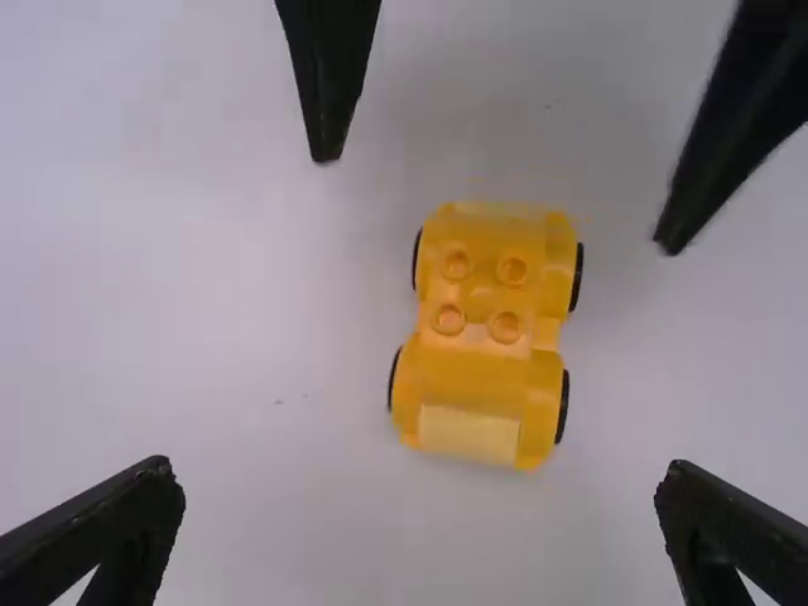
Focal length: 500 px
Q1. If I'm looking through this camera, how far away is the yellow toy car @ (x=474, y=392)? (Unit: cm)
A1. 15.1 centimeters from the camera.

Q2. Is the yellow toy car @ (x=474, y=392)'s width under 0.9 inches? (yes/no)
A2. no

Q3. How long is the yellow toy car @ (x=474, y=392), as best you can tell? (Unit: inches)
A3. 3.4 inches end to end.

